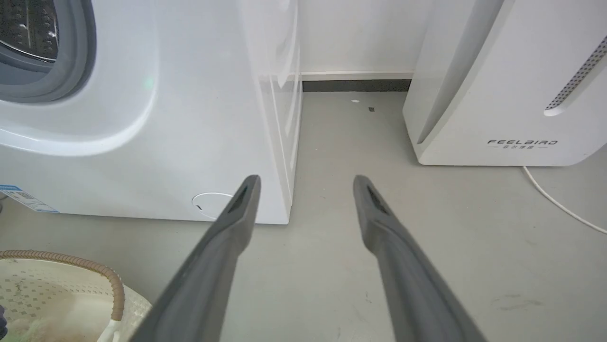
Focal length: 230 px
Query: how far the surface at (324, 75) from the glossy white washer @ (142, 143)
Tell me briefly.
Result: roughly 62.0 cm
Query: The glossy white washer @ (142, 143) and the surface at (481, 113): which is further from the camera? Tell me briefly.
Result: It's the surface at (481, 113).
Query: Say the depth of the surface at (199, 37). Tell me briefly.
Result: Looks like 19.5 cm.
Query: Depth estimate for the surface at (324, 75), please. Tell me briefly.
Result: Estimated at 78.0 cm.
